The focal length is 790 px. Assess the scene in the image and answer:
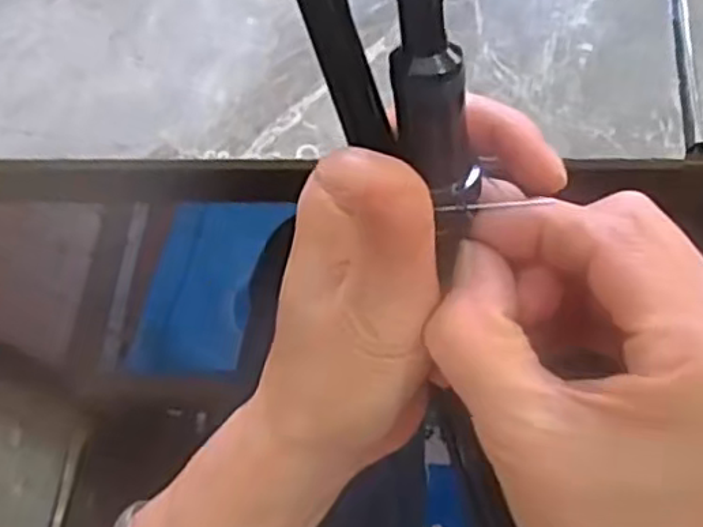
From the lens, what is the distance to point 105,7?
18.54 inches

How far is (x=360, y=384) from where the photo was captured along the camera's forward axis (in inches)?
8.75

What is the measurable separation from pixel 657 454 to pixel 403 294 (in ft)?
0.24

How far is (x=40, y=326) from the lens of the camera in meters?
1.08

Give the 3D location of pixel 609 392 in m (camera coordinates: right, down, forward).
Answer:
(0.064, 0.032, 0.188)

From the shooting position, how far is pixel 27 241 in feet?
3.38

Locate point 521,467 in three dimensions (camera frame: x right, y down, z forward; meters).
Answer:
(0.044, 0.052, 0.199)

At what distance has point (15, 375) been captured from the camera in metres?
0.99

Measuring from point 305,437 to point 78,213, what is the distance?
3.033ft

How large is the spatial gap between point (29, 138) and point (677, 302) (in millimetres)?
367

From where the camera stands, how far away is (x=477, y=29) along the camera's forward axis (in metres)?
0.42

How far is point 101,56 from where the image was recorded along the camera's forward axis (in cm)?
45.9

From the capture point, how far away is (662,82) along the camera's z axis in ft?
1.26

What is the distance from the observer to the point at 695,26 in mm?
394

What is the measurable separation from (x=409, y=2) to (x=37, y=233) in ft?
3.10

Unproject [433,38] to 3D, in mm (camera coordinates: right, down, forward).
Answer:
(20, -54, 186)

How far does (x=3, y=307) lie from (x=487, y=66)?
2.601 ft

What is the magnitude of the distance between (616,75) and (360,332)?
250mm
